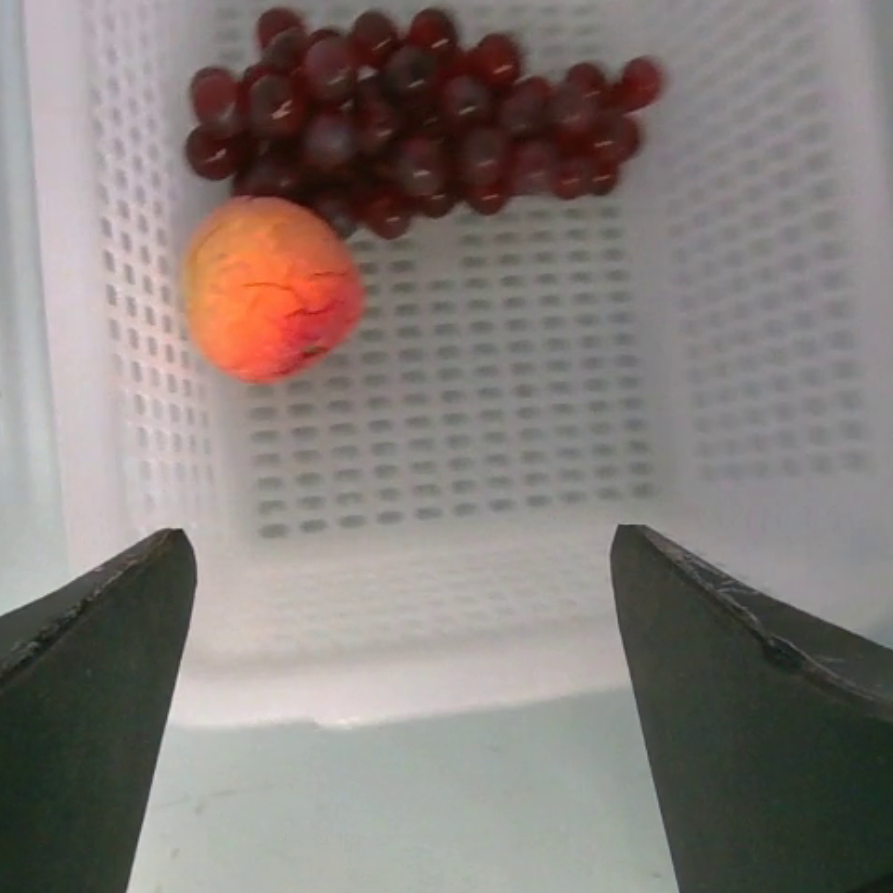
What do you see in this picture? A white perforated basket holds a bunch of dark red grapes and a round orange-pink fruit that looks like a peach, with two dark gripper fingers at the lower edges.
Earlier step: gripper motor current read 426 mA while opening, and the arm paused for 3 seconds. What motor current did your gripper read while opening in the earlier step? It read 426 mA.
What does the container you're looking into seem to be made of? It seems to be made of white plastic.
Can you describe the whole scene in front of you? I'm looking down into a white basket with rows of small holes, standing on a pale surface. A cluster of dark red grapes lies along its far side, with a cracked-looking, orange-pink round fruit just in front of it on the left. My two dark gripper fingers reach in from the lower left and lower right, with nothing held between them.
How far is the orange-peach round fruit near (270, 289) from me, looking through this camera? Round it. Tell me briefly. About 0.26m.
